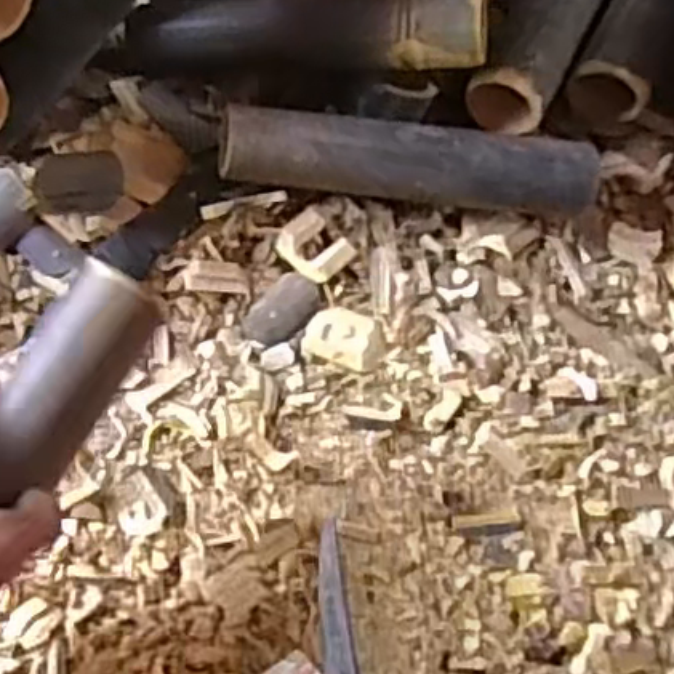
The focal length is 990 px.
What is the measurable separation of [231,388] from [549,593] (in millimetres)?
235

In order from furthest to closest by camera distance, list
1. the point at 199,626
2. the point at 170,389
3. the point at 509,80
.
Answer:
the point at 509,80
the point at 170,389
the point at 199,626

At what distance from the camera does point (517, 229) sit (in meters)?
0.75

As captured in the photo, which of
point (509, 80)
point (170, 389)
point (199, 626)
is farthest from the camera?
point (509, 80)

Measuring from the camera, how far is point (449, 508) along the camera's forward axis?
666mm

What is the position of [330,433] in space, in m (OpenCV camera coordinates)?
(-0.006, 0.062, 0.674)

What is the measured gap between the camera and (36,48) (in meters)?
0.67

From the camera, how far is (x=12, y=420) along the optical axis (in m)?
0.50

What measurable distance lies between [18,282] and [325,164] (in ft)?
0.75

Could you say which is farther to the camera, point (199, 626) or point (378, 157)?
point (378, 157)

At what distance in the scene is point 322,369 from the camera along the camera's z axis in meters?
0.69

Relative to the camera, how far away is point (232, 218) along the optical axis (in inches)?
27.77

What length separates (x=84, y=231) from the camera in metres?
0.68

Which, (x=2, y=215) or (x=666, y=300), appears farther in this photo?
(x=666, y=300)

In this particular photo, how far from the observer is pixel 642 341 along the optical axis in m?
0.73

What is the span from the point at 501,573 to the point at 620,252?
10.32 inches

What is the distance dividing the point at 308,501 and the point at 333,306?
0.14m

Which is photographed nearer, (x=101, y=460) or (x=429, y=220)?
(x=101, y=460)

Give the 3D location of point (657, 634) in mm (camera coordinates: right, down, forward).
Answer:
(192, 178, 658)

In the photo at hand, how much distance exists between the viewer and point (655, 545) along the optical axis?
2.221 ft

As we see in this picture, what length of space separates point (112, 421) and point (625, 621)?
1.116ft

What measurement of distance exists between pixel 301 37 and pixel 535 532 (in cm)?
37.9

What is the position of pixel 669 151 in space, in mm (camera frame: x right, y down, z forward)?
(260, -149, 807)
